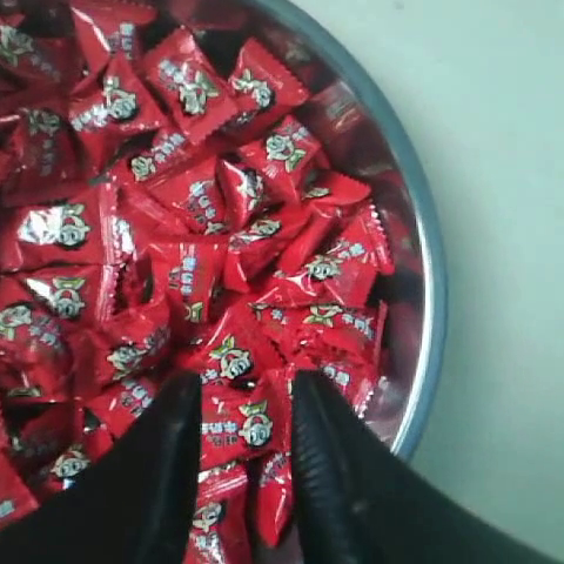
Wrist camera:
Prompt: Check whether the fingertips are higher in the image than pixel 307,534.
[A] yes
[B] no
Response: A

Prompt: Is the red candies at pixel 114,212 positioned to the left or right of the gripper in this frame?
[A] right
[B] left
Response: B

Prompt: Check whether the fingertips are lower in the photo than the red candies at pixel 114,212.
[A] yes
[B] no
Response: A

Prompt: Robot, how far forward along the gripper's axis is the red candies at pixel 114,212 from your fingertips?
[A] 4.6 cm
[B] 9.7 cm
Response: B

